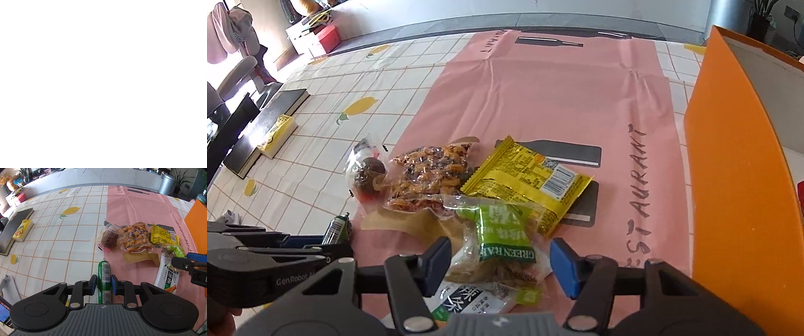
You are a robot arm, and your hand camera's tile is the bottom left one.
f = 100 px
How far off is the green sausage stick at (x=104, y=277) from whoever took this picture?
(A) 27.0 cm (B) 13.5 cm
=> B
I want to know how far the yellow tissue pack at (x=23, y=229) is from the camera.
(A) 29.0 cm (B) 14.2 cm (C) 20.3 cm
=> C
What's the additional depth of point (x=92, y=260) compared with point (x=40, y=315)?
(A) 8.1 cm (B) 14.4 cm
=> B
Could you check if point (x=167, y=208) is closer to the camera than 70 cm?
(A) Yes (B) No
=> A
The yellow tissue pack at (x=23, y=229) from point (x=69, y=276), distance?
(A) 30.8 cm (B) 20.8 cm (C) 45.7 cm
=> B
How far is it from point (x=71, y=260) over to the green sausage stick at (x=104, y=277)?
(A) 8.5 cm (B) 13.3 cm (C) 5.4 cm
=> A
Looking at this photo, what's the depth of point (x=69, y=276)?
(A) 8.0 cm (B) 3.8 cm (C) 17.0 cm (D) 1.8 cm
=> C
